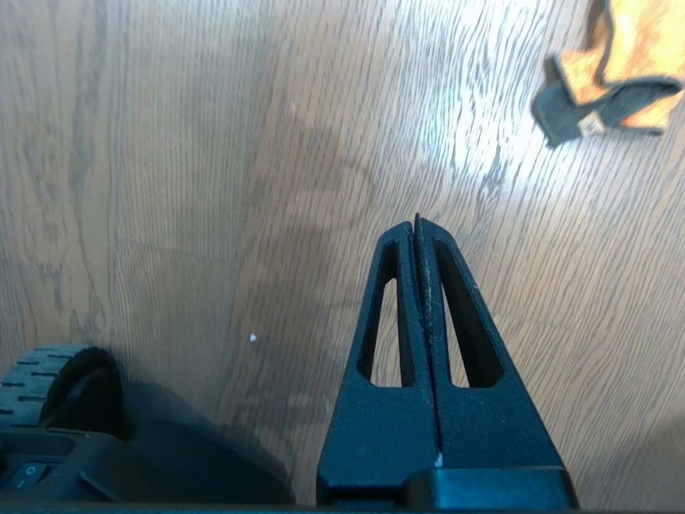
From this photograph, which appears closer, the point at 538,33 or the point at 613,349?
the point at 538,33

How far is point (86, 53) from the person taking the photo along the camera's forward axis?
47.1 centimetres

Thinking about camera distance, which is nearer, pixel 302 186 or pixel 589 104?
pixel 589 104

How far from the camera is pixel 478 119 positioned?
1.495ft

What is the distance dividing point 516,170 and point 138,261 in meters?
0.410

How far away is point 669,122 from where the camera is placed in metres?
0.429

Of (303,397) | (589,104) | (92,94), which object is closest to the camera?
(589,104)

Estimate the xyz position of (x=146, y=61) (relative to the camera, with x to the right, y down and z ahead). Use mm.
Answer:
(-190, -190, 469)

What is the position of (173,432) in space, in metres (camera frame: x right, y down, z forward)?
(-0.180, 0.186, 0.517)

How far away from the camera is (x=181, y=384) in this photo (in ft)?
1.866

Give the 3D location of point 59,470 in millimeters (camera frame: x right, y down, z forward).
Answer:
(-201, 152, 349)

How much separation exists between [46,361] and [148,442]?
0.409 feet

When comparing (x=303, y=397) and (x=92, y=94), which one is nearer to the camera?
(x=92, y=94)

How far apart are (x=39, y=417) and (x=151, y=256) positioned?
18.0cm

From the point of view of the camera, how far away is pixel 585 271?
0.479 m

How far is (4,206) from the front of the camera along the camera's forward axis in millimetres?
522

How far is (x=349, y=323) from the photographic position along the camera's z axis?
0.533 metres

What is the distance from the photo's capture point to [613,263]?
1.551ft

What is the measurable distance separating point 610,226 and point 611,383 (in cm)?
18.2

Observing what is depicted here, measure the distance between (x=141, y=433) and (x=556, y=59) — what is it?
55.7cm

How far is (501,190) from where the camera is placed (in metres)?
0.470

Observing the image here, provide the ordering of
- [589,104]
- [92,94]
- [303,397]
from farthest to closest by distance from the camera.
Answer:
[303,397] → [92,94] → [589,104]

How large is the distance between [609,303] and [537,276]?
0.084 m
